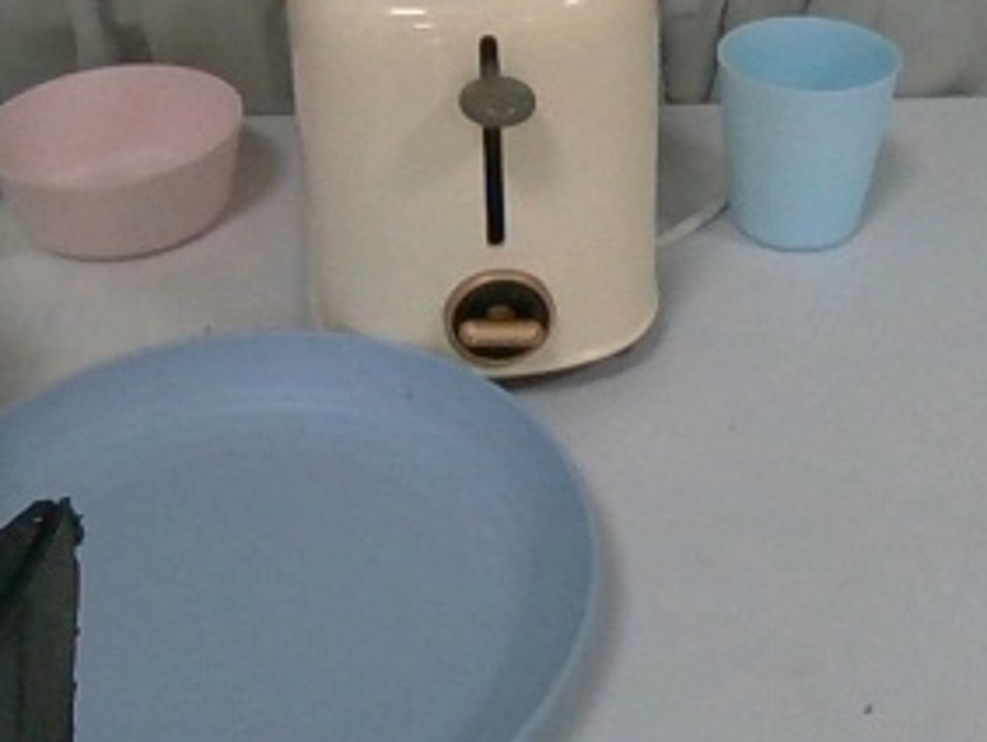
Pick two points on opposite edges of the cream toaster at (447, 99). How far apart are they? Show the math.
Actual size ≈ 12.6 cm
Endpoints: (295, 99), (656, 99)
Apparent size = 656 - 295 = 361 px
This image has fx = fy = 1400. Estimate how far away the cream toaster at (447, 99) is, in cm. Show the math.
Distance = focal length * actual size / apparent size = 1400 * 12.6 / 361 = 48.9 cm
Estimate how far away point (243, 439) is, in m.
0.502
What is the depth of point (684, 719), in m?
0.400
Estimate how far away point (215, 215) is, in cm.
63.9
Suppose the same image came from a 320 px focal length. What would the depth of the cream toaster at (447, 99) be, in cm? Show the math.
Distance = focal length * actual size / apparent size = 320 * 12.6 / 361 = 11.2 cm
